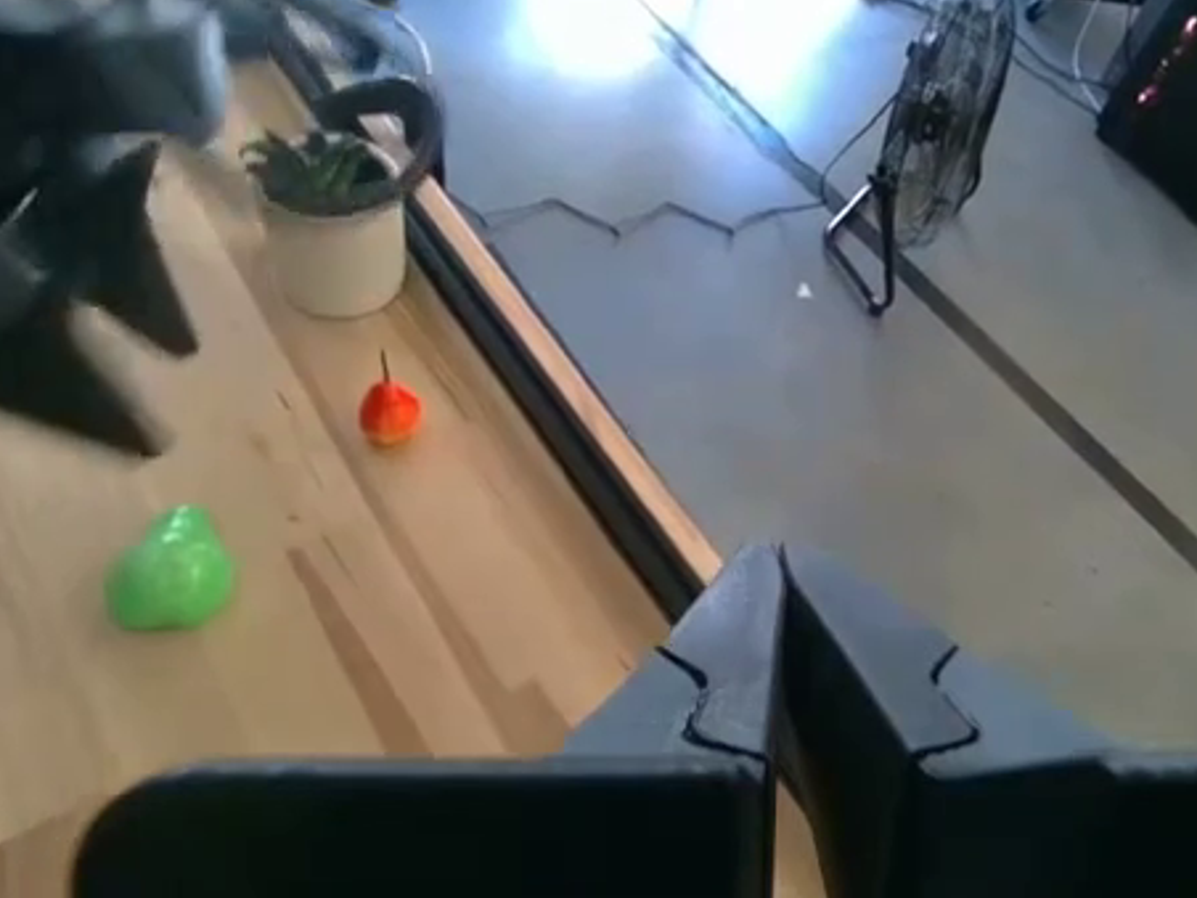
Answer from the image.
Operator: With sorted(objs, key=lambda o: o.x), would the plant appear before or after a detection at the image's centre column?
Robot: before
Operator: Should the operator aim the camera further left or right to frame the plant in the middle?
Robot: left
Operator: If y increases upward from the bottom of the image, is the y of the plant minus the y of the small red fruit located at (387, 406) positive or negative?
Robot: positive
